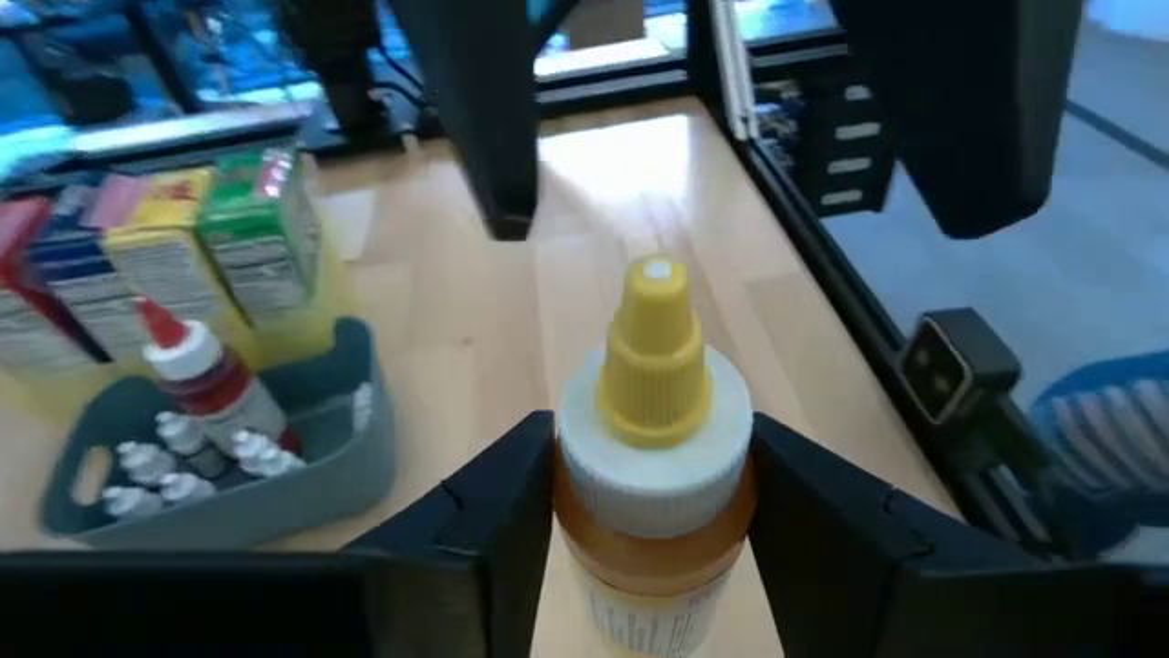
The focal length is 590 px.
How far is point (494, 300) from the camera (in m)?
0.426
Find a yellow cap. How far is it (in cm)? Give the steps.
Position in the image: (654, 375)
Edge pixels: (607, 350), (704, 350)
Span in pixels = 704 − 607 = 97 px
True span ≈ 1.2 cm
Depth = focal length × true span ÷ span in pixels = 590 × 1.2 ÷ 97 = 7.3 cm
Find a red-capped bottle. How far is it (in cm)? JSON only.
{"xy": [216, 390], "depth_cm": 28.8}
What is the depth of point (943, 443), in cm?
29.7
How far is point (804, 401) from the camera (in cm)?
33.4
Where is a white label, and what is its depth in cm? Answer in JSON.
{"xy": [252, 412], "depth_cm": 30.7}
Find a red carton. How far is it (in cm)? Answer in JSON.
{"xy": [46, 346], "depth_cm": 32.3}
